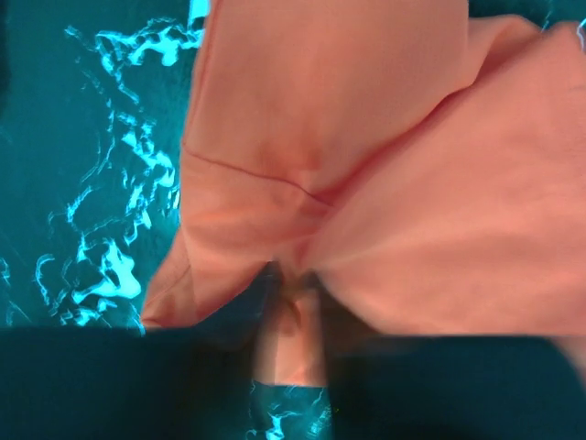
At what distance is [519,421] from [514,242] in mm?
117

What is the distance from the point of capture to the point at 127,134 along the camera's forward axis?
0.555ft

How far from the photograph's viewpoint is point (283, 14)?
11.0cm

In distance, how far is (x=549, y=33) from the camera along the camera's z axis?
0.108 meters

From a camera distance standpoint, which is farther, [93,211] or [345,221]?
[93,211]

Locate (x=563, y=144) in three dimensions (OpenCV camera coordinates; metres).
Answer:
(0.089, -0.026, 0.116)

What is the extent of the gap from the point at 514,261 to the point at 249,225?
102mm

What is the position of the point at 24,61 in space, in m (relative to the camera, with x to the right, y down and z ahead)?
(-0.121, -0.072, 0.158)

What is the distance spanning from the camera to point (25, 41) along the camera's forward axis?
0.507 feet

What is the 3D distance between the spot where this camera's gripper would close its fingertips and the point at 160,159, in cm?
8.4

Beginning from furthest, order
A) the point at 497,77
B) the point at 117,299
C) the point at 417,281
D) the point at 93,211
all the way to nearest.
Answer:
1. the point at 117,299
2. the point at 93,211
3. the point at 417,281
4. the point at 497,77

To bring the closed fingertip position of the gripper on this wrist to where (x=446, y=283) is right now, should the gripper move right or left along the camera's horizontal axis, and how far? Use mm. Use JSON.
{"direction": "right", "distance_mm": 61}

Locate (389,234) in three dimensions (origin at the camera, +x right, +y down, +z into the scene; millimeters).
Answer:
(34, 4, 128)

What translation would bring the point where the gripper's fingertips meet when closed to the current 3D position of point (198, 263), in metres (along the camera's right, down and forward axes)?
(-0.040, -0.002, 0.005)

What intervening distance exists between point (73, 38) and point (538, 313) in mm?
226

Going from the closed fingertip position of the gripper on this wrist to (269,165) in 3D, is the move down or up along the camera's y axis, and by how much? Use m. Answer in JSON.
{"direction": "up", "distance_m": 0.041}

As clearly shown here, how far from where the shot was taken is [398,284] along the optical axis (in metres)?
0.140

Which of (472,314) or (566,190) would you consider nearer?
(566,190)

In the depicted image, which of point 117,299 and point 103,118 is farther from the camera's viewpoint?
point 117,299

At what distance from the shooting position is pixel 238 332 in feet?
0.265

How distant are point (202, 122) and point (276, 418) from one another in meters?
0.224

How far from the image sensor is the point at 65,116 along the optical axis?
0.551 feet

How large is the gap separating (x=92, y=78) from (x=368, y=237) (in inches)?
5.51

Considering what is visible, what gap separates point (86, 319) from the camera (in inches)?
9.05

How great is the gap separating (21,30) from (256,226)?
0.133 m

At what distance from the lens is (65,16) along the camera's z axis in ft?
0.486

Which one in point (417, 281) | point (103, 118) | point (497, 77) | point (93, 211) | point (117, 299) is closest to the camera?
point (497, 77)
